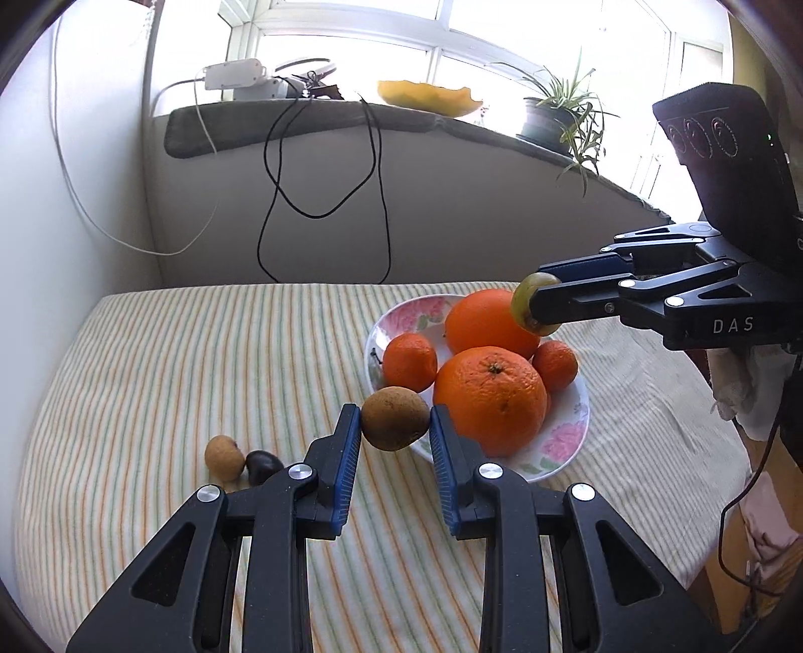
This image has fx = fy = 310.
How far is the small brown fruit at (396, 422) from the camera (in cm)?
11.8
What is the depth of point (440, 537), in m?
0.146
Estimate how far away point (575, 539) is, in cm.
5.1
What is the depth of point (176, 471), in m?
0.141
